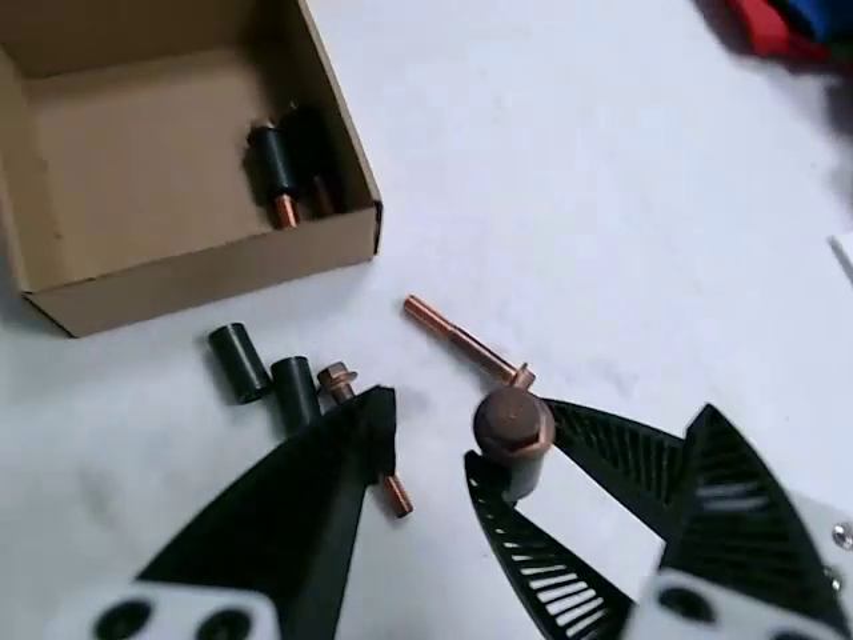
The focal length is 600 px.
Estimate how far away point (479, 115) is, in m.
0.358
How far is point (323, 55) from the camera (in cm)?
29.2
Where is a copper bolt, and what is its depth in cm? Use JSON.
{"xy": [508, 372], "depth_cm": 29.1}
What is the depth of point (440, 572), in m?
0.266
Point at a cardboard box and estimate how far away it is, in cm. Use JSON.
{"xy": [131, 99], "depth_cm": 32.6}
